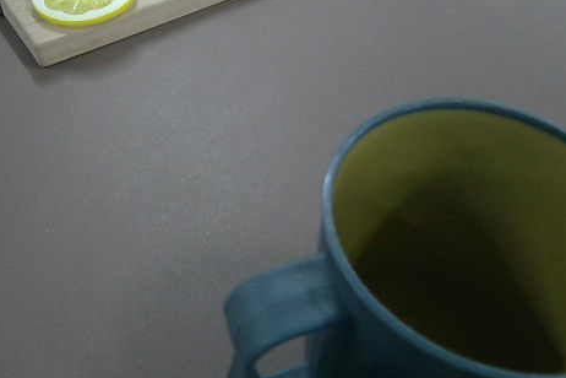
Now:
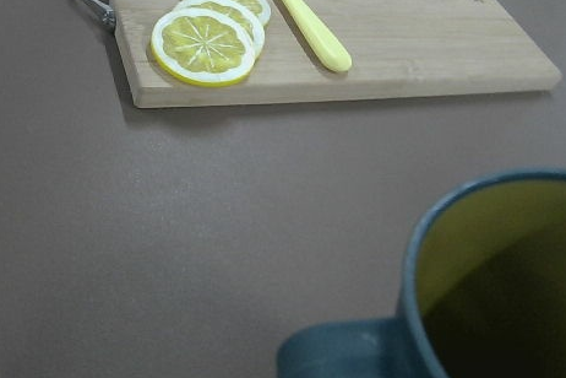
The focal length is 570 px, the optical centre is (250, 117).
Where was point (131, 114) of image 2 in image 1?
[41, 76]
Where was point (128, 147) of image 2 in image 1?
[44, 102]
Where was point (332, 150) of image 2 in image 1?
[239, 39]
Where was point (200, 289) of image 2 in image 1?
[143, 190]
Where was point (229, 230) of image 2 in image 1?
[158, 135]
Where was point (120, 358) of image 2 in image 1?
[85, 267]
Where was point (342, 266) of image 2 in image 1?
[272, 129]
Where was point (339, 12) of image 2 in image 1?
out of view
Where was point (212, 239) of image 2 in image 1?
[144, 148]
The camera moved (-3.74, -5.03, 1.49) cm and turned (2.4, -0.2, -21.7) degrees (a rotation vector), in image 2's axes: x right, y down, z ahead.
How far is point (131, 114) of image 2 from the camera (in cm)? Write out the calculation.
Same point in image 1: (41, 76)
Lens distortion: small
With the camera's turn undone = (41, 76) rotated by (-2.4, 0.2, 21.7) degrees = (70, 26)
Parallax in y = 26 − 114 = -88 px
Pixels from centre = 26 − 117 = -91 px
Depth = (focal length × move down − pixels from centre × move ahead) / parallax = (570 × (-5.03) − (-91) × 1.49) / (-88) = (-2867.1 − (-135.59)) / (-88) = -2731.51 / (-88) = 31.0 cm
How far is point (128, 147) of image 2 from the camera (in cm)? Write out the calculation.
Same point in image 1: (44, 102)
Lens distortion: small
With the camera's turn undone = (44, 102) rotated by (-2.4, 0.2, 21.7) degrees = (62, 51)
Parallax in y = 51 − 147 = -96 px
Pixels from centre = 51 − 117 = -66 px
Depth = (focal length × move down − pixels from centre × move ahead) / parallax = (570 × (-5.03) − (-66) × 1.49) / (-96) = (-2867.1 − (-98.34)) / (-96) = -2768.76 / (-96) = 28.8 cm
